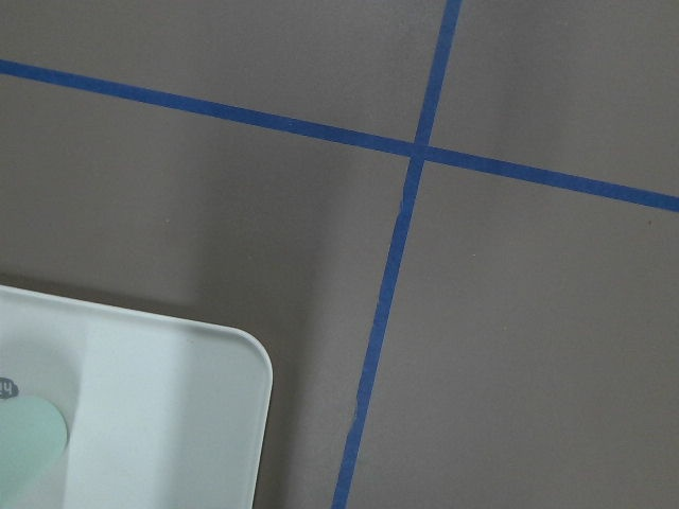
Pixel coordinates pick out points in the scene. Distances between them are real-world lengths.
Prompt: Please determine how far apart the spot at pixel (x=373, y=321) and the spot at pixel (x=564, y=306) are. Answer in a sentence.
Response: The segment joining the spot at pixel (x=373, y=321) and the spot at pixel (x=564, y=306) has a length of 13.4 centimetres.

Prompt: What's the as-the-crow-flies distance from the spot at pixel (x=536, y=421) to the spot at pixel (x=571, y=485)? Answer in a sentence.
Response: A straight line from the spot at pixel (x=536, y=421) to the spot at pixel (x=571, y=485) would be 5.3 centimetres long.

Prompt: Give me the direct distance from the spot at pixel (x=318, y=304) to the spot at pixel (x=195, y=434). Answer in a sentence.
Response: The spot at pixel (x=318, y=304) and the spot at pixel (x=195, y=434) sit about 13.2 centimetres from each other.

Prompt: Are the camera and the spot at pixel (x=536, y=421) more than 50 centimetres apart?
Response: no

